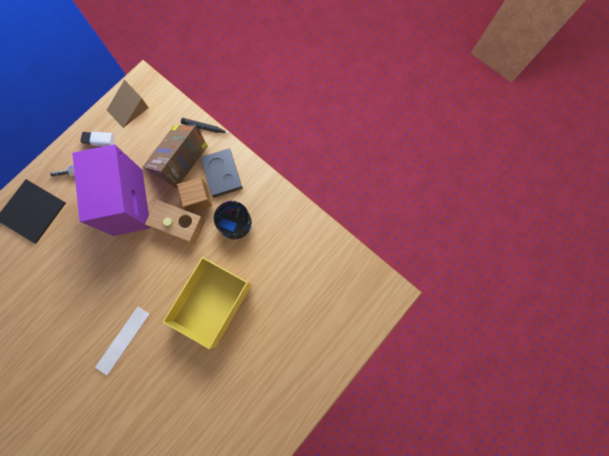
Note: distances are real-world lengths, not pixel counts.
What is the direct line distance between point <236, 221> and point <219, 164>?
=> around 0.11 m
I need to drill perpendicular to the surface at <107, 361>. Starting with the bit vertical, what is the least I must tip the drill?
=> around 0 degrees
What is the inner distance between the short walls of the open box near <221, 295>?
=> around 0.11 m
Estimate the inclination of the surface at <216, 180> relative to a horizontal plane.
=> around 0 degrees
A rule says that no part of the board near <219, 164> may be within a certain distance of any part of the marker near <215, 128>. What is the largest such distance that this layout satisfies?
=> around 0.03 m
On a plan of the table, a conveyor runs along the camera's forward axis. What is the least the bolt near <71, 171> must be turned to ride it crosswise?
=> around 9 degrees
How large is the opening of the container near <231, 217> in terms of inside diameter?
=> around 0.05 m
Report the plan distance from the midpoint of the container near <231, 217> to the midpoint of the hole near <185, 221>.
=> around 0.08 m
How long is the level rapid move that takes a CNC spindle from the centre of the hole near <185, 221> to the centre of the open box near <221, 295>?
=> around 0.14 m
